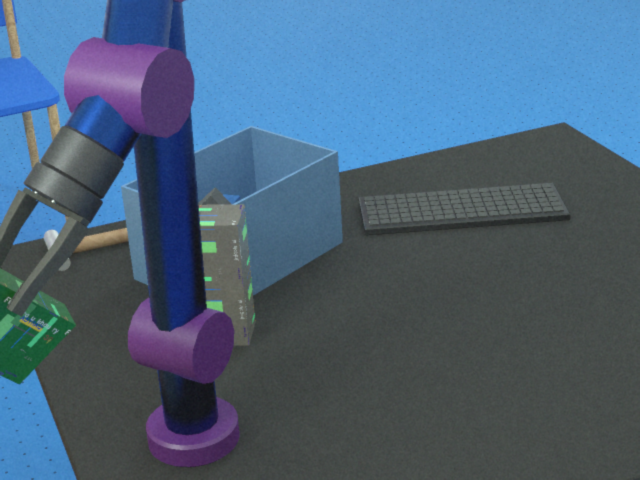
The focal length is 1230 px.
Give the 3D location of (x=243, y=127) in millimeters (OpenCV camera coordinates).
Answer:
(-270, -398, 4345)

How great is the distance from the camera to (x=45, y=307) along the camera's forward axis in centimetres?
125.8

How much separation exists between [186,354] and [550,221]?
86.7 centimetres

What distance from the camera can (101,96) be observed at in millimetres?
1247

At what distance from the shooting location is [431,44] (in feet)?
16.498

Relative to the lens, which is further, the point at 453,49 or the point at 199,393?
the point at 453,49

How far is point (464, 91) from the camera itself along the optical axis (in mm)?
4538

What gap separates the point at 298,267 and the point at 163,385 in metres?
0.519

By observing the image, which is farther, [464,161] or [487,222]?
[464,161]

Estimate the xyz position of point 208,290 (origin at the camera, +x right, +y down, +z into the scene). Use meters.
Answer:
(-0.163, 0.074, 1.797)

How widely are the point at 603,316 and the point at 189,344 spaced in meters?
0.685

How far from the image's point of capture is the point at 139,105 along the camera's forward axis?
1.225 meters

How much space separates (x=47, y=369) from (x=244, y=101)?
2.854 meters

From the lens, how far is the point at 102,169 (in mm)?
1245

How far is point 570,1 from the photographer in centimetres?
544.1

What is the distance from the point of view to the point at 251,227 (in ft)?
6.297

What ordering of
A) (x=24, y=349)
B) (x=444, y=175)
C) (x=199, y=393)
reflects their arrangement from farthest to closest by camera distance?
1. (x=444, y=175)
2. (x=199, y=393)
3. (x=24, y=349)
